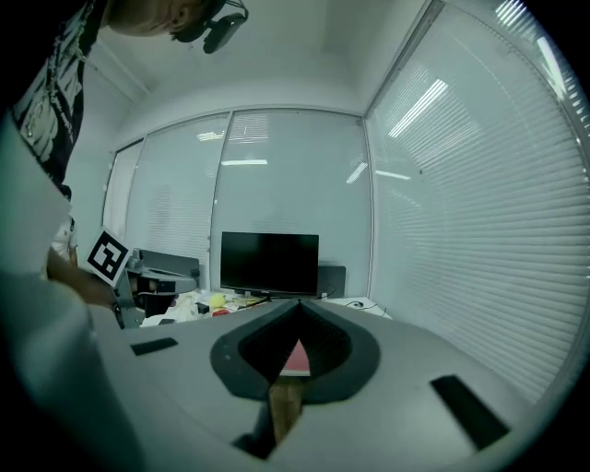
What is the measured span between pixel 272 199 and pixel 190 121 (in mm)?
1331

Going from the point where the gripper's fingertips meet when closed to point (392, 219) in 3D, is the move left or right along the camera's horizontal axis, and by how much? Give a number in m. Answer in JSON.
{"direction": "right", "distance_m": 0.613}

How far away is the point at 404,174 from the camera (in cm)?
66.2

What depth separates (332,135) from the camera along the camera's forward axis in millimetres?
1042

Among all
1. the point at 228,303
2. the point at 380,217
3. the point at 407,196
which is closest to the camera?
the point at 407,196

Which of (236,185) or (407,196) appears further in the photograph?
(236,185)

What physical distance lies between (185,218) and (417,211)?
1.61 m

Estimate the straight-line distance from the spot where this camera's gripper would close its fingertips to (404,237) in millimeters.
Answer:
842

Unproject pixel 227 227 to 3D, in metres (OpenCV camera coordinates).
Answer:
(-0.537, -0.044, 0.995)

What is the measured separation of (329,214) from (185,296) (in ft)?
3.89

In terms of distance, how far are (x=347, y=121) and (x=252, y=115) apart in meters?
0.89

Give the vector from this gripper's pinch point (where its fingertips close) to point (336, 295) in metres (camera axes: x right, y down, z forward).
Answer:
(0.292, 0.402, 0.839)

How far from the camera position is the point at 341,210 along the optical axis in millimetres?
1015

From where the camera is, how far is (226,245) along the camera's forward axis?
830mm

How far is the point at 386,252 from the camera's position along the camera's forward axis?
835mm

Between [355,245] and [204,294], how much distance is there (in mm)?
1185

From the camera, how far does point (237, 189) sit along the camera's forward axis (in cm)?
100.8

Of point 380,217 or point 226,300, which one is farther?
point 380,217

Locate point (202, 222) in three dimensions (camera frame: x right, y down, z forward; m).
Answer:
(-0.761, -0.083, 0.985)

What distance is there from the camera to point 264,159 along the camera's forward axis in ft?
3.35

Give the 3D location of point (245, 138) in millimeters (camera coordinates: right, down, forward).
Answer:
(-449, -813, 1027)

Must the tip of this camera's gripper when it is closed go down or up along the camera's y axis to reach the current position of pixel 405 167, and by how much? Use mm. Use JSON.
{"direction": "up", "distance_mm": 435}

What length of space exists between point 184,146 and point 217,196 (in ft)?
2.39

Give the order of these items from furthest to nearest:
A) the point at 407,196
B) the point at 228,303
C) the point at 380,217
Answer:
1. the point at 380,217
2. the point at 228,303
3. the point at 407,196

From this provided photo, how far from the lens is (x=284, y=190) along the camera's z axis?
3.323 ft

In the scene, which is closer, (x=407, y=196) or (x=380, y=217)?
(x=407, y=196)

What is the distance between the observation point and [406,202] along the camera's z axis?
2.188 ft
